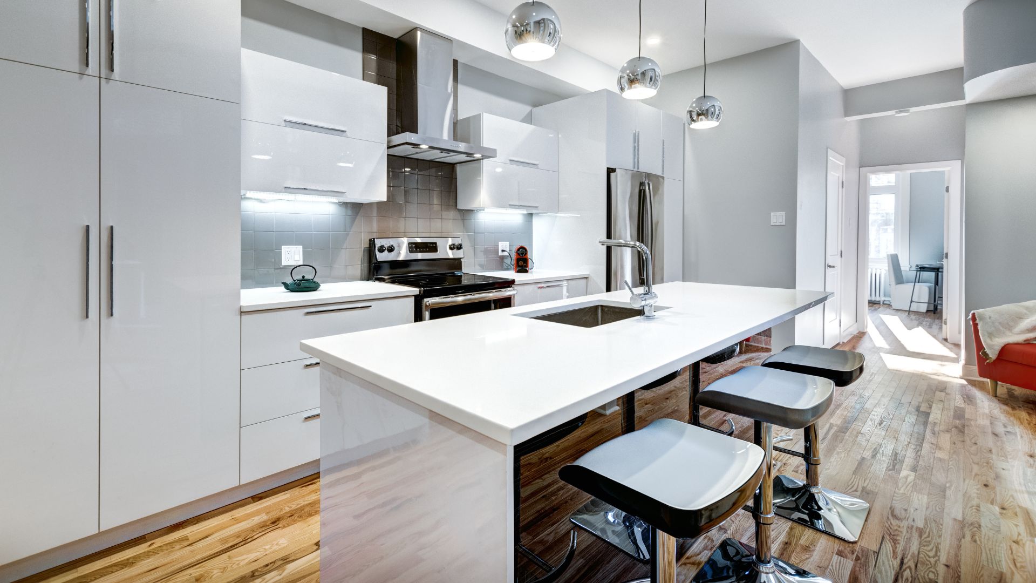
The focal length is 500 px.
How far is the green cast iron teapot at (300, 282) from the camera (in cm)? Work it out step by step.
Edge pixels: (281, 283), (319, 283)
Physical span ≈ 20.2 cm
Span in pixels = 319 - 281 = 38 px
Depth = focal length × physical span / span in pixels = 500 × 20.2 / 38 = 265.8 cm
